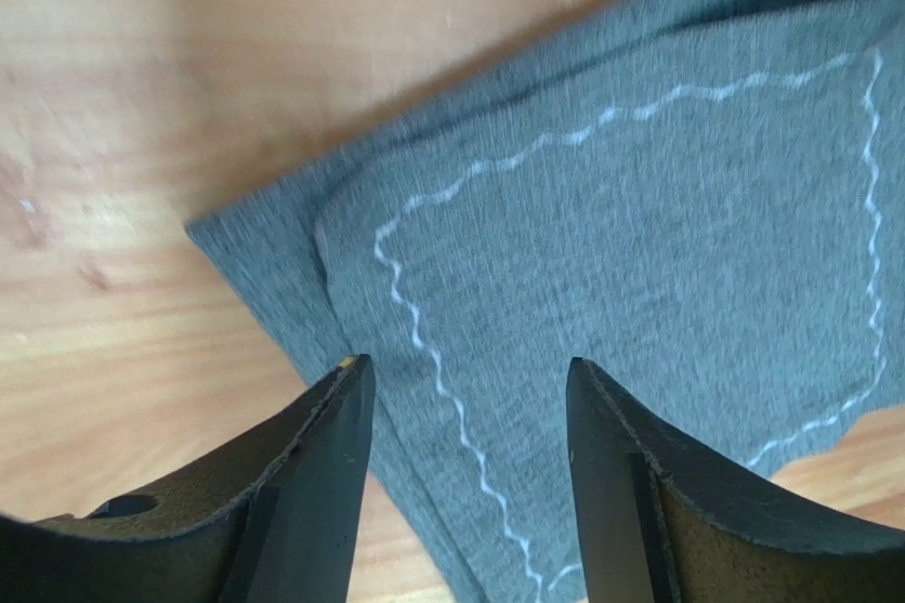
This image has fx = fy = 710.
Query: What lateral offset do the fingertips have to make up to be aligned with the cloth at (633, 208)? Measure in inches. Count right as positive.
Result: 2.2
Query: Along the line the hand is pointing, how far ahead of the fingertips does the cloth at (633, 208) lie? Measure in inches.
Result: 3.9
